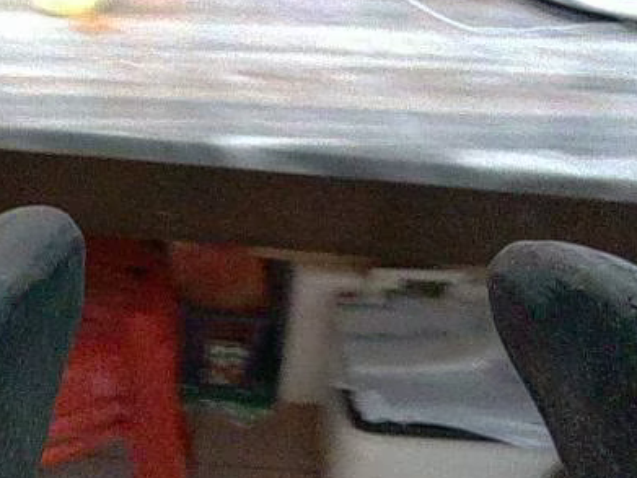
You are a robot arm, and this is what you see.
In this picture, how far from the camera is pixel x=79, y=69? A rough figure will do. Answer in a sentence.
From the viewpoint of this photo, pixel x=79, y=69 is 44cm away.

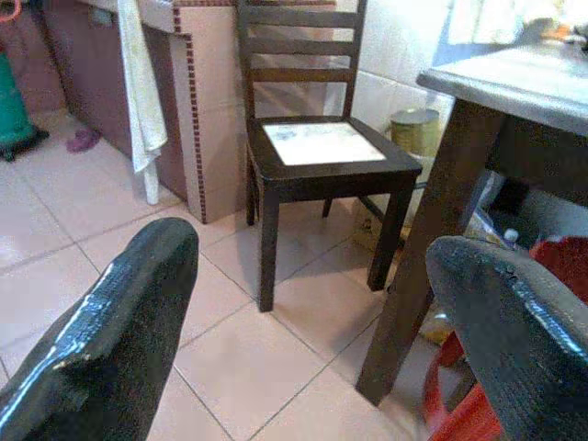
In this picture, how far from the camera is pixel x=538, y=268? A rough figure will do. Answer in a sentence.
From the viewpoint of this photo, pixel x=538, y=268 is 7cm away.

